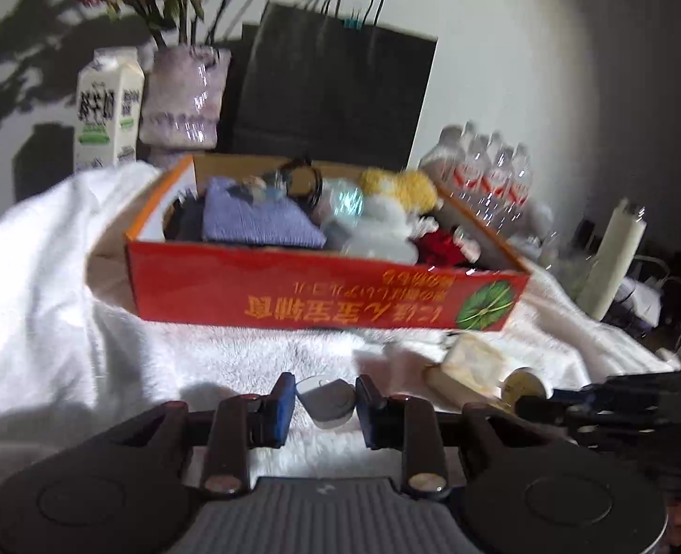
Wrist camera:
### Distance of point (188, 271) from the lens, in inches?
8.2 in.

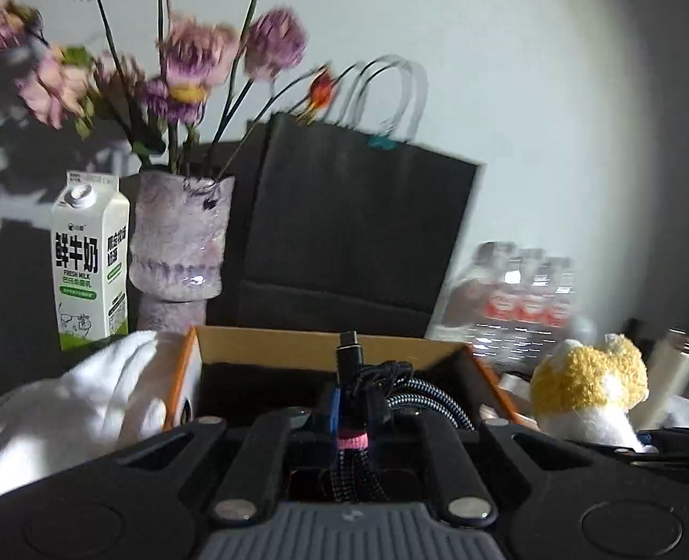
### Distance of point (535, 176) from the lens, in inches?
22.2 in.

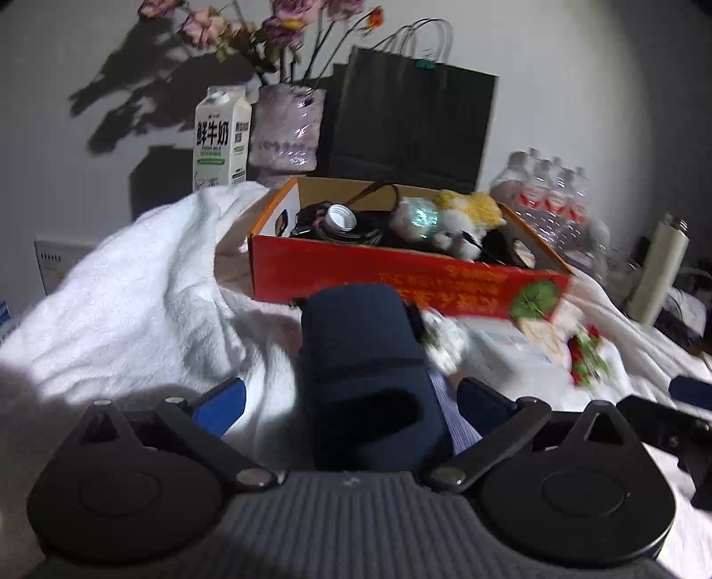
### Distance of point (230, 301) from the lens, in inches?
11.1 in.

